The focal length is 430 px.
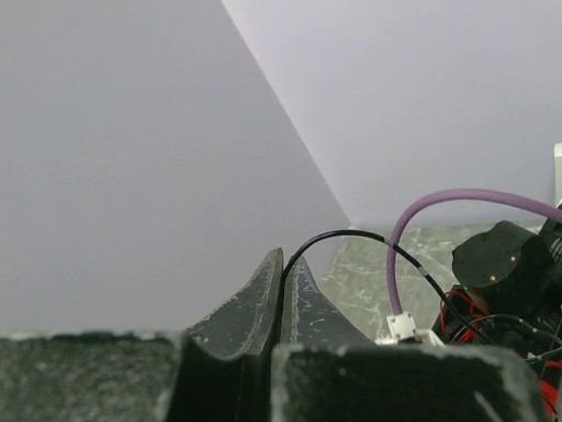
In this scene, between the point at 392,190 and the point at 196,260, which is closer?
the point at 196,260

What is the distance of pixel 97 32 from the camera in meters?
0.730

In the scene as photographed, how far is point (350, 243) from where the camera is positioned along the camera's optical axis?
1.125 metres

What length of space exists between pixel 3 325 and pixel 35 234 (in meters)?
0.129

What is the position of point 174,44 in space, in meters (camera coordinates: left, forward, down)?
(0.205, 0.838, -0.323)

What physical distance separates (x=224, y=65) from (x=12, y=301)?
595mm

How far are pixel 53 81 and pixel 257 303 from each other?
0.706m

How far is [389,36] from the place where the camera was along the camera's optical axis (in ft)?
2.643

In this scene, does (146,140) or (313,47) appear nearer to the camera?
(146,140)

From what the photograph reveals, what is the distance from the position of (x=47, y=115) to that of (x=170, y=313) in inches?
14.98

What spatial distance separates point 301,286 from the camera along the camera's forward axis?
0.361 ft

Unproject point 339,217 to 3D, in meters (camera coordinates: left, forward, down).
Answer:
(-0.160, 1.162, 0.018)

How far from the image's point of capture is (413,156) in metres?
0.953

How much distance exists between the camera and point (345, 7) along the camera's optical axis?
2.668 feet

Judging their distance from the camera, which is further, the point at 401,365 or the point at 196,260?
the point at 196,260

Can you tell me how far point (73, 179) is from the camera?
681 mm

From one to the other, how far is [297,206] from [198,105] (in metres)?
0.339

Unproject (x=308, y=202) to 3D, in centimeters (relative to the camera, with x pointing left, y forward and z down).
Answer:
(-7.1, 107.7, -2.2)

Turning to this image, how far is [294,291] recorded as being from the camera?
0.107 metres

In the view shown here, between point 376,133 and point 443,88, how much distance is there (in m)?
0.189

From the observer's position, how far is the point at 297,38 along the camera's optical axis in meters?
0.907

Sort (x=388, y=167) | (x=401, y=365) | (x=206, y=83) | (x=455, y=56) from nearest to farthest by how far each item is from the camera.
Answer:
1. (x=401, y=365)
2. (x=455, y=56)
3. (x=206, y=83)
4. (x=388, y=167)

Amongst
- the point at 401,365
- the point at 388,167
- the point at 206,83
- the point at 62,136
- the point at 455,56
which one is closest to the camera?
the point at 401,365
